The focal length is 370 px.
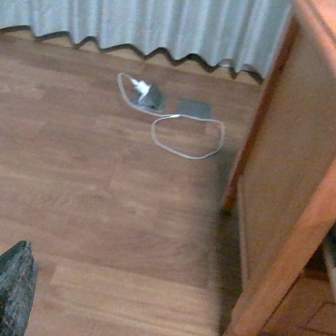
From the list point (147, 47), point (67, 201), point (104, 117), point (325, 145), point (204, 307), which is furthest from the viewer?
point (147, 47)

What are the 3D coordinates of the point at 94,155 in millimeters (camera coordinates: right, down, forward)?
(-208, -37, 1053)

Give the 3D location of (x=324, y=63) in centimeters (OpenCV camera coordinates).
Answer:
(15.8, -10.5, 39.1)

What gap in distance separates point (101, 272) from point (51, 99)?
0.722 m

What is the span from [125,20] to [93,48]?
21.0 cm

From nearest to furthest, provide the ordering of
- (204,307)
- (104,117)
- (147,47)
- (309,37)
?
1. (309,37)
2. (204,307)
3. (104,117)
4. (147,47)

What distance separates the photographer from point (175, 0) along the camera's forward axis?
1.483 metres

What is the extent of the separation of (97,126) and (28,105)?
0.249m

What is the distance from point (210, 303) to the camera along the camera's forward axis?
2.392 feet

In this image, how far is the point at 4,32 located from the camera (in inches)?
64.97

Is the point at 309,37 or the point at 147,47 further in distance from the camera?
the point at 147,47

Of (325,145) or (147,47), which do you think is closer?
(325,145)

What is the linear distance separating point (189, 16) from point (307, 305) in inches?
50.54

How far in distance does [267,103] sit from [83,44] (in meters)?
1.180

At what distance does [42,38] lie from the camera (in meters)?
1.638

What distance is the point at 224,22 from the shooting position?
1522 millimetres

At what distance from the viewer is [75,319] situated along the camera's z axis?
65.3cm

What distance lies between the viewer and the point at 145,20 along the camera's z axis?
5.057 ft

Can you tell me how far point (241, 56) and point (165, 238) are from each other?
1.025m

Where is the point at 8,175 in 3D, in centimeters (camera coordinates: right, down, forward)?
(-40.6, 1.9, 92.6)

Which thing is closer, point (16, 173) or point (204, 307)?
point (204, 307)

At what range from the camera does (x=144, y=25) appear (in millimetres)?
1550

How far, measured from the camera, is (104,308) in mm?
683
